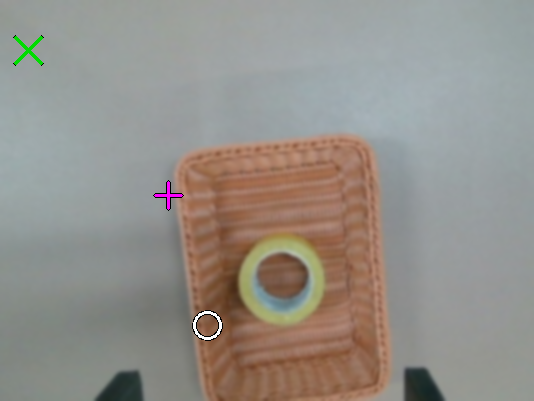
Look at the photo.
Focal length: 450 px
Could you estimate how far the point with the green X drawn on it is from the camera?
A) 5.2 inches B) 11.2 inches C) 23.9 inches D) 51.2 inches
C)
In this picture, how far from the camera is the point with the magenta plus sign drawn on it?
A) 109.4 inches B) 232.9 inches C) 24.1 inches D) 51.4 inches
C)
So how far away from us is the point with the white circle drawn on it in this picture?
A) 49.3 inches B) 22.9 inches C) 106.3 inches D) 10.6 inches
B)
